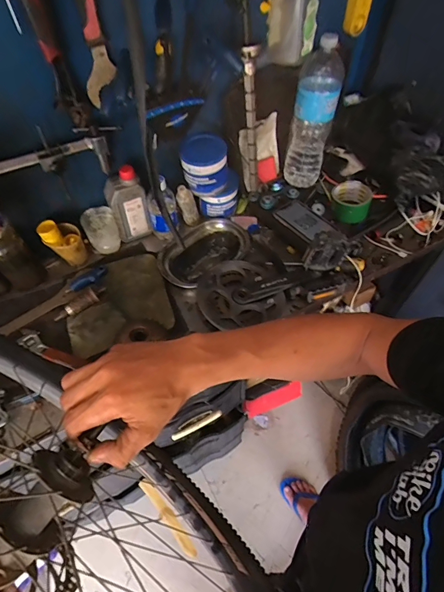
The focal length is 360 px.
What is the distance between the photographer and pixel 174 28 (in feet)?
1.915

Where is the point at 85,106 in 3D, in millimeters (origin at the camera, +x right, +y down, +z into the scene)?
(-246, -343, 650)

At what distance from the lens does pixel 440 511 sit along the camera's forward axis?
0.728ft

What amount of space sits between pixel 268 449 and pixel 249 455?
0.269ft

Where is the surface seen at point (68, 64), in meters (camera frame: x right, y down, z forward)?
(-0.252, -0.381, 0.591)

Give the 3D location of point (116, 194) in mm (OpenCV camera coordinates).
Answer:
(-222, -215, 760)

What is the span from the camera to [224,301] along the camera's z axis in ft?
2.436

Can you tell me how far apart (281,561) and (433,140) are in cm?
135.2

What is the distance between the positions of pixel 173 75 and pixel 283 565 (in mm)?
1465

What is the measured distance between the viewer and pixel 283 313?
2.471ft

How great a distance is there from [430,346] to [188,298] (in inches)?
21.65

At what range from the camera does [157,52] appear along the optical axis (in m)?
0.630

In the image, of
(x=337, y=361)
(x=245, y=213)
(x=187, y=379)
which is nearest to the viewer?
(x=187, y=379)

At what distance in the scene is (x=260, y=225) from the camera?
91.0cm

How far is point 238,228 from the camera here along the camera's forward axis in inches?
34.62

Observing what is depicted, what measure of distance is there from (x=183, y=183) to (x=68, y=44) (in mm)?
335

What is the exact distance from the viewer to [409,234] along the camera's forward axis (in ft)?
2.874

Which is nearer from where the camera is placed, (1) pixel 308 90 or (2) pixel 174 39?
(2) pixel 174 39

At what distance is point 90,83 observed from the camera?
0.639 m

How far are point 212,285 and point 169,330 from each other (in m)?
0.127

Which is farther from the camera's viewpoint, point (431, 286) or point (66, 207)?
point (431, 286)

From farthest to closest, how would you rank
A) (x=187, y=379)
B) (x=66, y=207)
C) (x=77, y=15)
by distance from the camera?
1. (x=66, y=207)
2. (x=77, y=15)
3. (x=187, y=379)

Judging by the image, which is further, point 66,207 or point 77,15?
point 66,207
